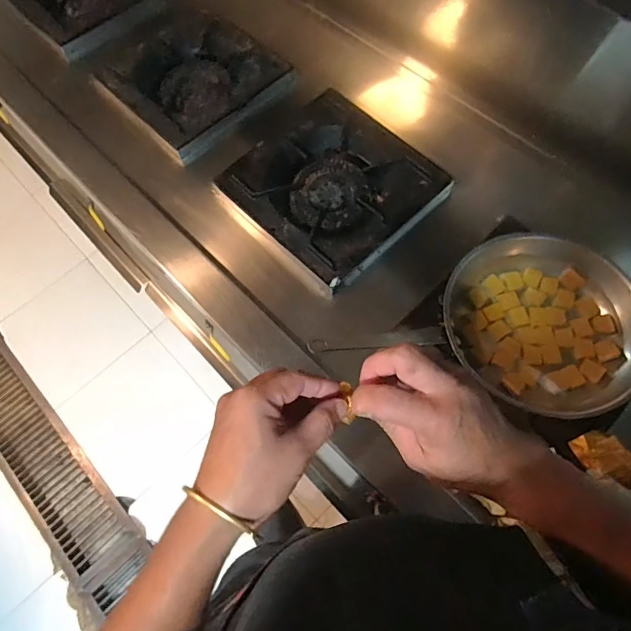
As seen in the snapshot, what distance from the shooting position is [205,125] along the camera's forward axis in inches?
32.76

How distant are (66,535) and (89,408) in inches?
14.23

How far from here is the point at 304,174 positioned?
826 millimetres

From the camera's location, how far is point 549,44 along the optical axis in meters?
0.775

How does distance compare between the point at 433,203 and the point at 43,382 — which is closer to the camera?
the point at 433,203

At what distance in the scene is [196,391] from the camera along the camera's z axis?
141.6 centimetres

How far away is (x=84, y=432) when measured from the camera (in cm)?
138.1

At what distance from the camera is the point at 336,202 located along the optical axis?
820 millimetres

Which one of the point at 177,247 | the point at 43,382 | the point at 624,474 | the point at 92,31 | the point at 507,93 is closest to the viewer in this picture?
the point at 624,474

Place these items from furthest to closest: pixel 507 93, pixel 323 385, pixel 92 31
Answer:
pixel 92 31 > pixel 507 93 > pixel 323 385

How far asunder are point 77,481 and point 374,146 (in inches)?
50.50

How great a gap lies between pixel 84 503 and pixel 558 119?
5.073 feet

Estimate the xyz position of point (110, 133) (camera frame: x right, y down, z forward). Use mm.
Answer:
(-384, -342, 847)

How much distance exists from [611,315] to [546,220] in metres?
0.266

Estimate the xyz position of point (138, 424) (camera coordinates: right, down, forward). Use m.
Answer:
(-0.552, 0.341, 1.411)

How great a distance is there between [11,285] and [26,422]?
0.505 meters

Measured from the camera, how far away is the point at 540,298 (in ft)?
2.149

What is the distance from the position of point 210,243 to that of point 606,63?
70.1cm

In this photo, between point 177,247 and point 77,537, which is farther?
point 77,537

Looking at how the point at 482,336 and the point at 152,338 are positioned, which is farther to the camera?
the point at 152,338

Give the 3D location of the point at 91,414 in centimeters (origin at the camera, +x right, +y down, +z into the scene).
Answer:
(-69.6, 30.9, 140.7)

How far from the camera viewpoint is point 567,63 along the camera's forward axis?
767 millimetres

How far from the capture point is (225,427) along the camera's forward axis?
329 mm
